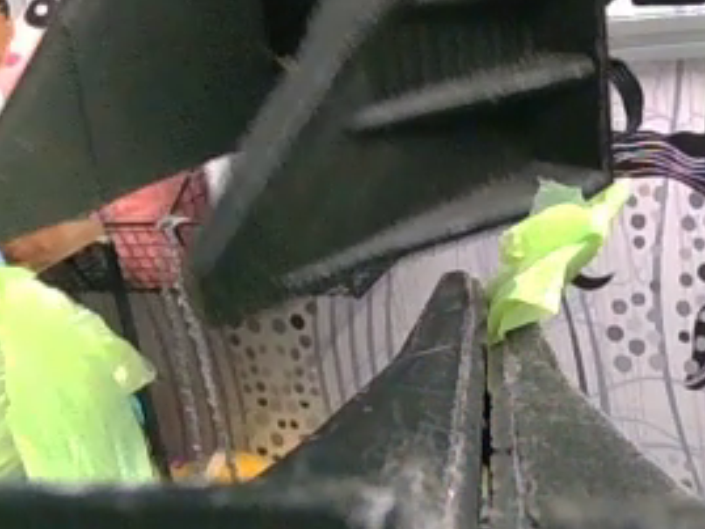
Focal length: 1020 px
(1) What's the camera depth reading for the spot at pixel 625,98?
Solution: 73.6 centimeters
(2) Which is further into the scene, the spot at pixel 412,346 or the spot at pixel 643,134?
Solution: the spot at pixel 643,134
(3) How much distance lies between the spot at pixel 625,98 and the spot at pixel 577,341, point to point?
Solution: 21.3 centimeters
(4) Estimate the distance between the camera and the spot at pixel 218,381.
Solution: 102.3 centimeters
(5) Distance of the spot at pixel 58,244 from the lens?
Solution: 71.0 centimeters
(6) Please determine how far apart the spot at pixel 559,420 and the spot at pixel 218,381 are.
Solution: 94.5 centimeters
(7) Is the spot at pixel 577,341 less than 48 centimeters out from the lens? True or false?
Solution: false
